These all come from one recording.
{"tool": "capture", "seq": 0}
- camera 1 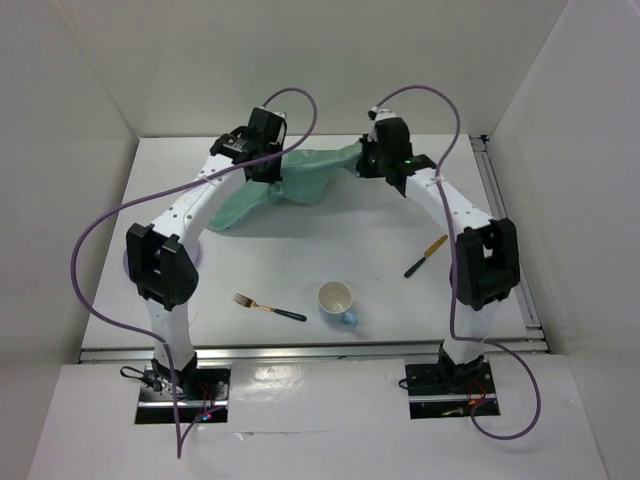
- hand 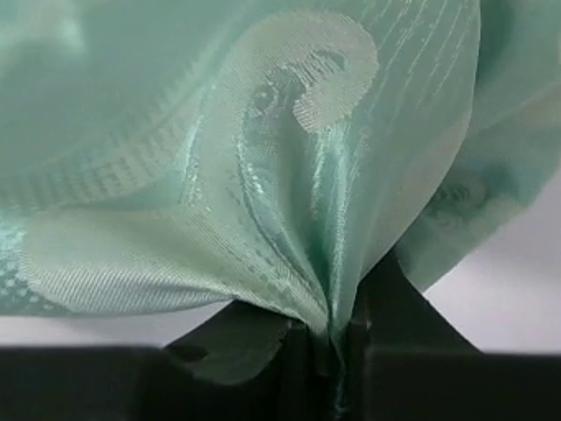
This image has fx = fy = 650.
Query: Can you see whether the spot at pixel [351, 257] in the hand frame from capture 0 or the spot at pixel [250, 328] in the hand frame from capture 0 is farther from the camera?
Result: spot at pixel [351, 257] in the hand frame from capture 0
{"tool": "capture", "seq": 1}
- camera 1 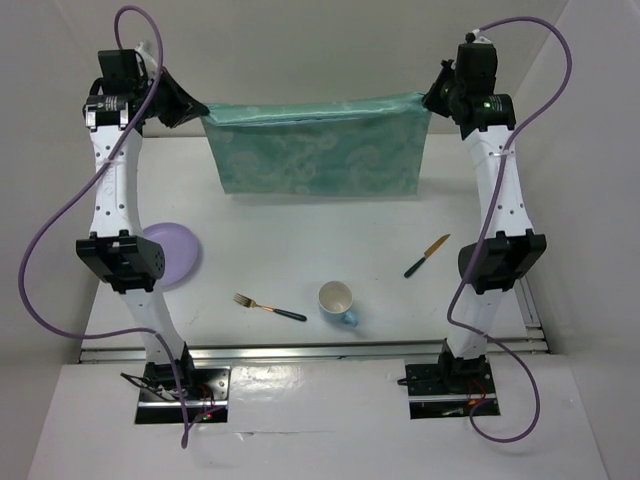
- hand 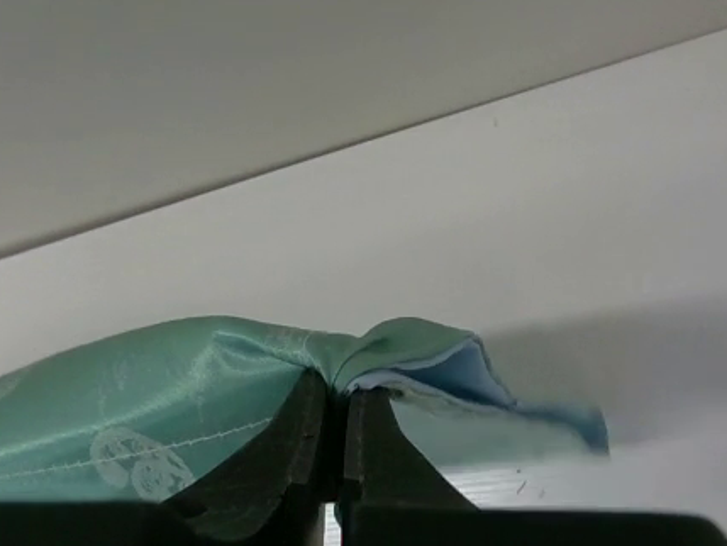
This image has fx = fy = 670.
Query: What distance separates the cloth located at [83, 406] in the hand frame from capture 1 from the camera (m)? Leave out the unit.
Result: 0.174
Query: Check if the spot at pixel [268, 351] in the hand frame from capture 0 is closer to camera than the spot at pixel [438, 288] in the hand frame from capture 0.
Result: yes
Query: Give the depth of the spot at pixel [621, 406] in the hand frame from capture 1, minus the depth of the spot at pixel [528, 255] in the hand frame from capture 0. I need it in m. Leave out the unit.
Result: 0.153
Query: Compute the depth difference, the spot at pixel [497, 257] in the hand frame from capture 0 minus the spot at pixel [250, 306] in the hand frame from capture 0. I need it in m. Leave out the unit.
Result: 0.205
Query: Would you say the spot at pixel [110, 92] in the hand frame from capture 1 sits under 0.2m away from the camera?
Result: no
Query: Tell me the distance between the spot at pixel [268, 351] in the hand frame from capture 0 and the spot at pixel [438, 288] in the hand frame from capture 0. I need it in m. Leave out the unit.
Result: 0.247
